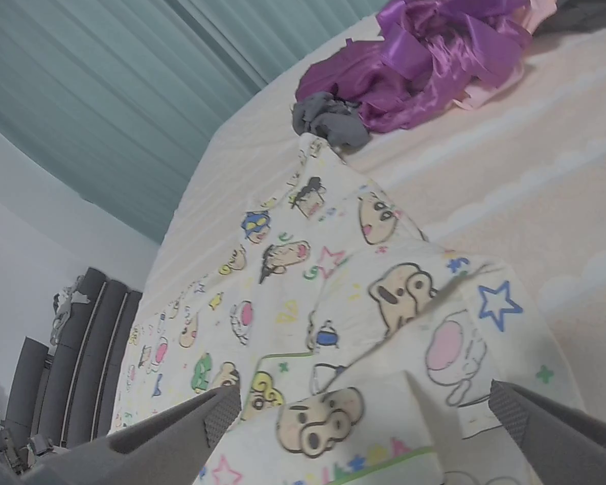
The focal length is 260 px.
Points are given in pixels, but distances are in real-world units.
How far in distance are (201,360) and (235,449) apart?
0.529 feet

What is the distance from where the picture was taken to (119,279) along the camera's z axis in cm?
186.7

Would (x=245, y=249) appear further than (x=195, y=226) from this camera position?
No

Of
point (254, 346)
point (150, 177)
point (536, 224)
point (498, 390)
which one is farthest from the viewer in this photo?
point (150, 177)

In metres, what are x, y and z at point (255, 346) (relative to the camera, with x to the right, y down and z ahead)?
(-0.042, 0.087, 0.217)

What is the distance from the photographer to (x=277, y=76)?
135.4cm

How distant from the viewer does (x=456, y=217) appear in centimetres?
16.2

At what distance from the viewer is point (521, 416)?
0.052 metres

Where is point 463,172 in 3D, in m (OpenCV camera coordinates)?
(0.123, -0.056, 0.178)

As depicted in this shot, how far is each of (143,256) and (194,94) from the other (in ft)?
4.432

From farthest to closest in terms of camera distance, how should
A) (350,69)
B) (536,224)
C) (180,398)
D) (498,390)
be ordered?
(350,69) → (180,398) → (536,224) → (498,390)

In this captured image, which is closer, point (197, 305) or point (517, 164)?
point (517, 164)

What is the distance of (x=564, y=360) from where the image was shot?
0.239 feet

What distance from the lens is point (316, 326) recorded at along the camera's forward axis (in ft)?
0.567

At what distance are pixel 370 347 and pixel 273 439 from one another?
0.075 metres

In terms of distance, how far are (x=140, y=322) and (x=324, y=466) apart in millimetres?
568

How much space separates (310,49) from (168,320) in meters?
1.452

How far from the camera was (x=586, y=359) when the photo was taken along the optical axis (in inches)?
2.69

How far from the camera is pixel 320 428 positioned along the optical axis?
0.112 m

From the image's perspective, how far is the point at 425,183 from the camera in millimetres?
199

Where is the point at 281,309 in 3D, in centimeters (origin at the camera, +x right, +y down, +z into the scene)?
(-1.9, 5.7, 22.2)

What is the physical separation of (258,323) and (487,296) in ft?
0.603

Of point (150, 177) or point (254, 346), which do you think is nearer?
point (254, 346)
